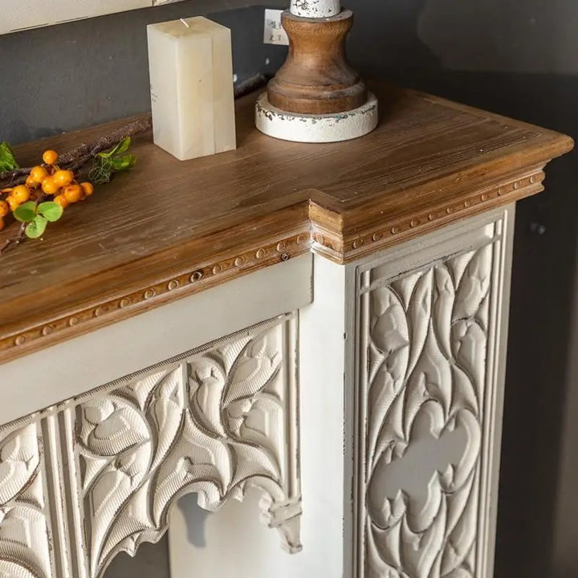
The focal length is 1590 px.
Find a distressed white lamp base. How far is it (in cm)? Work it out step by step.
Pixel: (316, 123)
Endpoints: (255, 123), (376, 123)
Span in pixels = 376 - 255 = 121 px
Real span ≈ 13.2 cm
Depth = focal length * real span / span in pixels = 1590 * 13.2 / 121 = 173.5 cm
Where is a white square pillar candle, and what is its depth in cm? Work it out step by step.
Pixel: (192, 87)
Endpoints: (185, 19), (198, 156)
Span in pixels = sqrt((198 - 185)^2 + (156 - 19)^2) = 138 px
Real span ≈ 14.4 cm
Depth = focal length * real span / span in pixels = 1590 * 14.4 / 138 = 165.9 cm
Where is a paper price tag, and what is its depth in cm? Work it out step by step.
Pixel: (274, 28)
Endpoints: (270, 8), (278, 43)
Span in pixels = sqrt((278 - 270)^2 + (43 - 8)^2) = 36 px
Real span ≈ 4.4 cm
Depth = focal length * real span / span in pixels = 1590 * 4.4 / 36 = 194.3 cm
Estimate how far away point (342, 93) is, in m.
1.742
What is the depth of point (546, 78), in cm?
203.2
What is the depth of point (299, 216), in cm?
158.6
